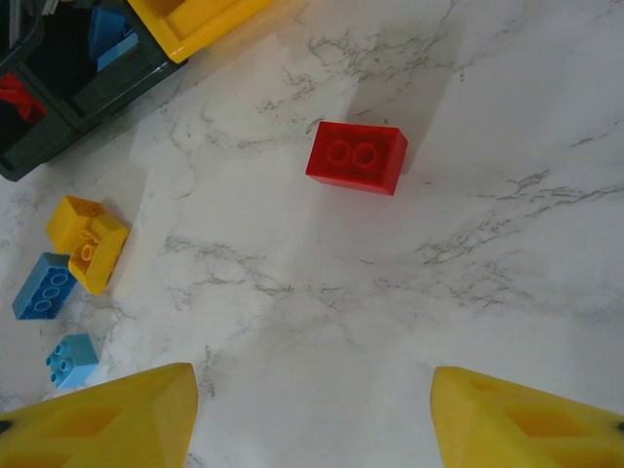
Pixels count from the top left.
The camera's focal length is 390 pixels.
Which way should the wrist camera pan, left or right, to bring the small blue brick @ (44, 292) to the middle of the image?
Left.
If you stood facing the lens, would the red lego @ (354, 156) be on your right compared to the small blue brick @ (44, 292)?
No.
